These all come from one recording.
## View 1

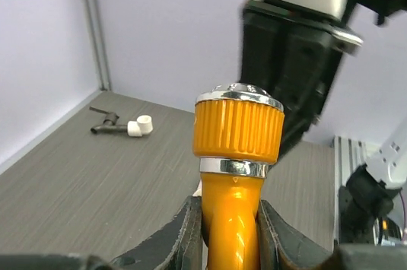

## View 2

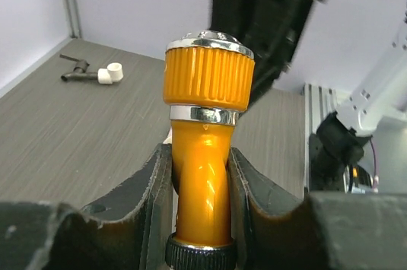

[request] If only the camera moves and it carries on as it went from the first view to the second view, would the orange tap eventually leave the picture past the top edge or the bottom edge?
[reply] The top edge.
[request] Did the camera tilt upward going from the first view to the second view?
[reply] No.
